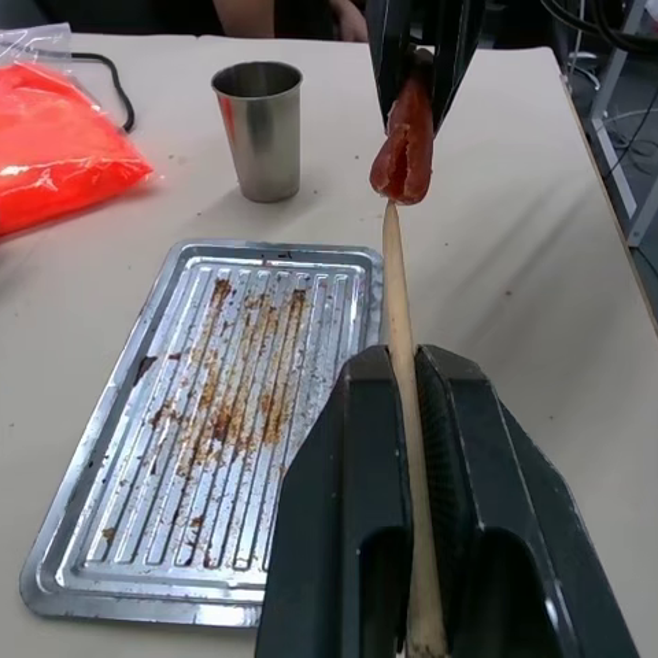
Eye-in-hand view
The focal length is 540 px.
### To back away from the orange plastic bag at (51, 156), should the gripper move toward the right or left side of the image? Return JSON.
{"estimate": "right"}

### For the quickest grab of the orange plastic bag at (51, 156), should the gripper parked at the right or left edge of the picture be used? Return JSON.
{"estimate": "left"}

